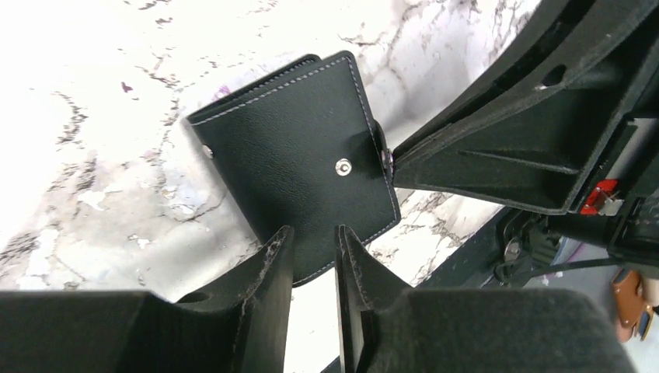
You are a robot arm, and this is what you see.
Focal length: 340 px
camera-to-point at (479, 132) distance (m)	0.148
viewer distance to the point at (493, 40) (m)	0.259
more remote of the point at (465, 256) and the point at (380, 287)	point at (465, 256)
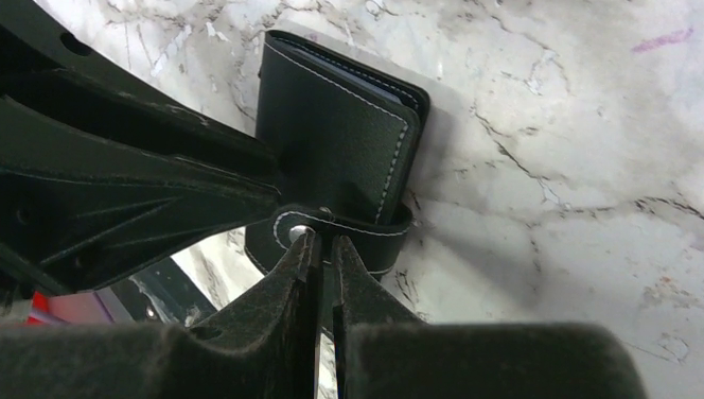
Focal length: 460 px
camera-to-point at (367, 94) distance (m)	0.149
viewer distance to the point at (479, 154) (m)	0.141
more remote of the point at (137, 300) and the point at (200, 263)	point at (137, 300)
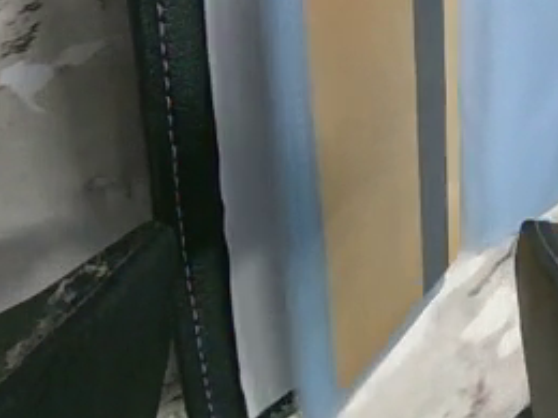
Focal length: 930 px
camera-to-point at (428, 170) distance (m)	0.187
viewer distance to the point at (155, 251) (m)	0.135
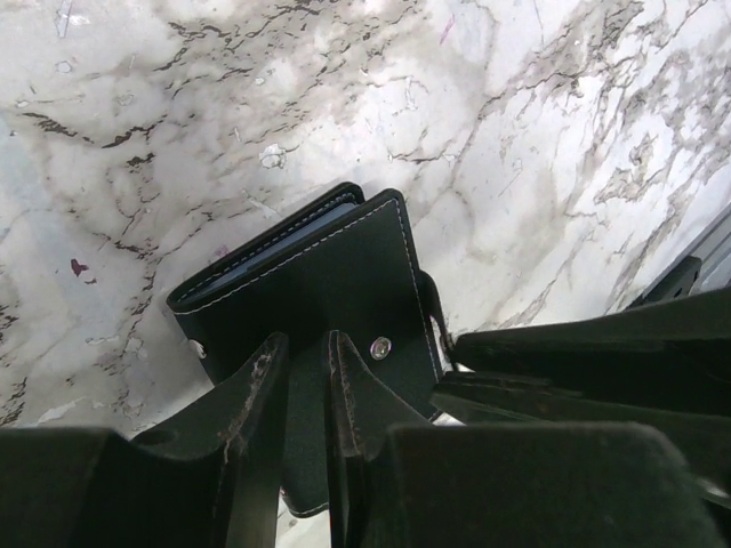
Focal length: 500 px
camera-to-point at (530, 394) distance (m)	0.124
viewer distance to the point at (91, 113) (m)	0.111
